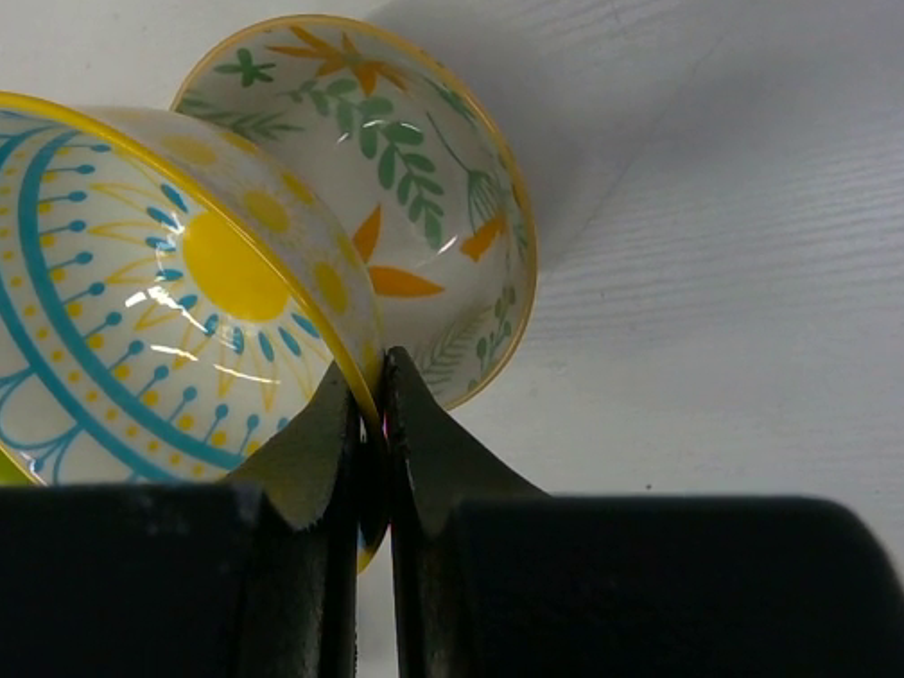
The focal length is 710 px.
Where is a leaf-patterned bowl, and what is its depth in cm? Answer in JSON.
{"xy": [356, 108], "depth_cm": 22.6}
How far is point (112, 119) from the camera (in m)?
0.117
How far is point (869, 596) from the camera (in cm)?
3.1
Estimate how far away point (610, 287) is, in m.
0.225
